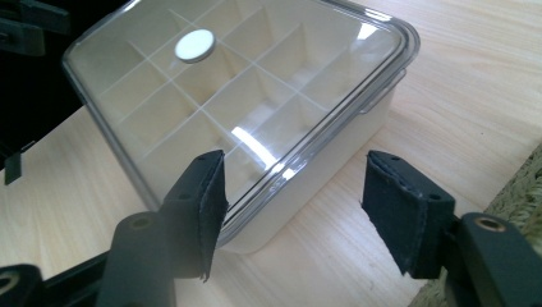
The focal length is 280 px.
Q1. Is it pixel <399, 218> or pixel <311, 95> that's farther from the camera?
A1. Pixel <311, 95>

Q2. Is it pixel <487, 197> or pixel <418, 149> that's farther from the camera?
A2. Pixel <418, 149>

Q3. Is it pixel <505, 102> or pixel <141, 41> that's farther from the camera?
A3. Pixel <141, 41>

